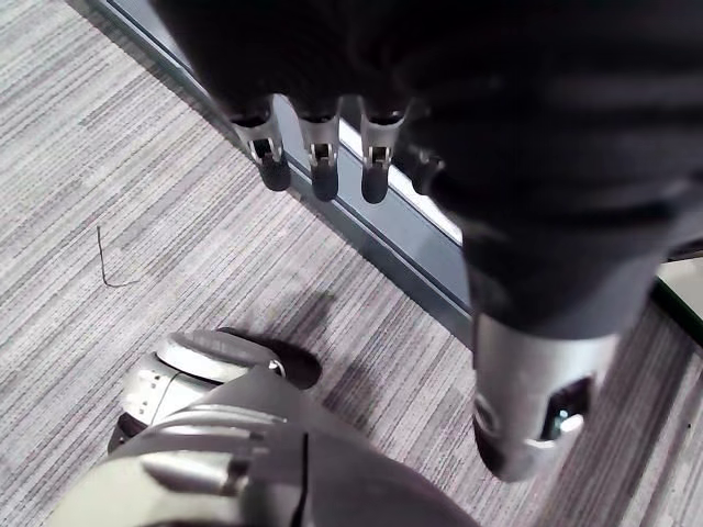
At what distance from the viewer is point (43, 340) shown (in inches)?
19.29

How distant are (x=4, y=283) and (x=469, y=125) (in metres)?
0.70

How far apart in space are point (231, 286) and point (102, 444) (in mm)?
288

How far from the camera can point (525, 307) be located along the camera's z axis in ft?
0.26

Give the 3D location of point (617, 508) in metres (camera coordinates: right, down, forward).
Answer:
(0.478, 0.440, 0.616)

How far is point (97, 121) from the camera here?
0.56 metres

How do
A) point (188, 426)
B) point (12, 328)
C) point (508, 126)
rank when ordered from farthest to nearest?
point (12, 328), point (188, 426), point (508, 126)

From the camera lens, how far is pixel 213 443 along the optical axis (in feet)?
0.46

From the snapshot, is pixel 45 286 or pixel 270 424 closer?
pixel 270 424

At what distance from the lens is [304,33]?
2.70 inches

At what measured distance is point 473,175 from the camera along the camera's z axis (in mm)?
66

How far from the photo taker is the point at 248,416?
0.17 metres

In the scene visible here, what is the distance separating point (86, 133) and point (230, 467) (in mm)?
663

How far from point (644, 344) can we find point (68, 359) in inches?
41.42

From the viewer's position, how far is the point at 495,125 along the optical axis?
5.8cm

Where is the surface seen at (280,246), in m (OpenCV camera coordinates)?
(-0.142, -0.047, 0.585)

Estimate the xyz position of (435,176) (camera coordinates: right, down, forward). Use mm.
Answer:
(16, -21, 73)

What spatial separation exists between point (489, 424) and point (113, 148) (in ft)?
2.26

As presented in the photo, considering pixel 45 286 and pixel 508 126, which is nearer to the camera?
pixel 508 126

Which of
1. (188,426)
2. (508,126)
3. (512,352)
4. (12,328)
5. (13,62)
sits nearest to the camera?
(508,126)

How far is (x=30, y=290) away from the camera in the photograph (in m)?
0.50

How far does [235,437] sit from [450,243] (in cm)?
41.4
